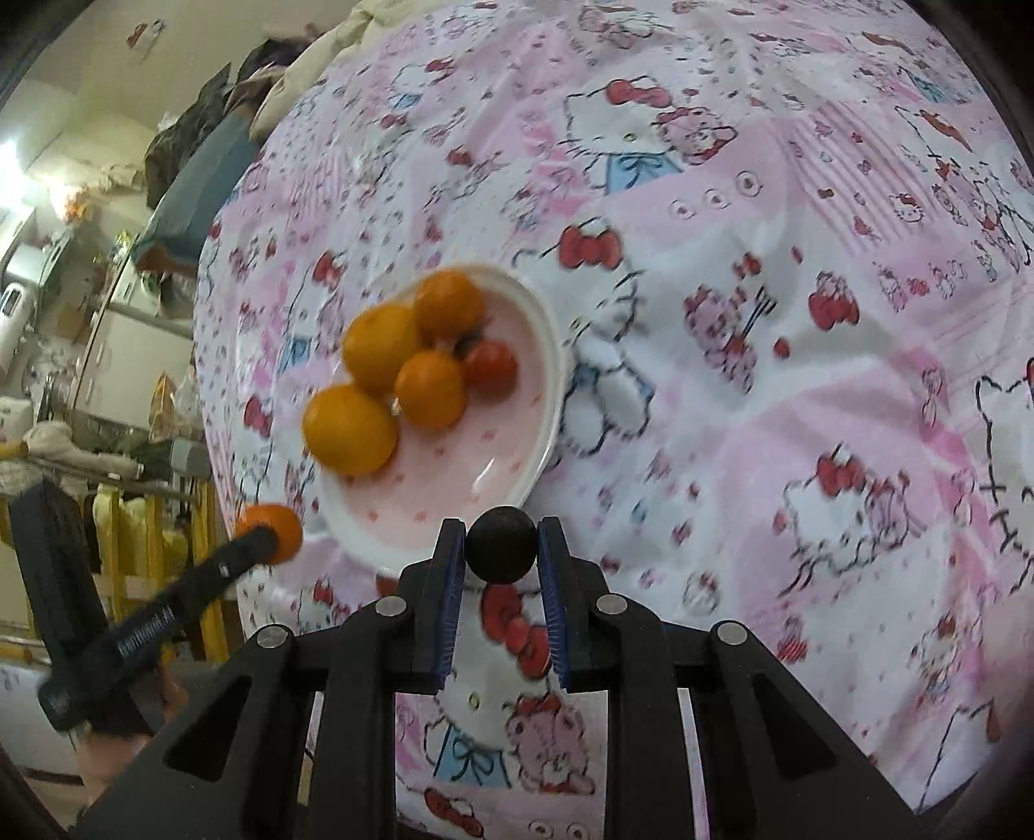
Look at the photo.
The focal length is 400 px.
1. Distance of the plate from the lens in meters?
0.245
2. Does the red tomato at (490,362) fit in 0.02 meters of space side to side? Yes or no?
No
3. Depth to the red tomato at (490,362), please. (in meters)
0.212
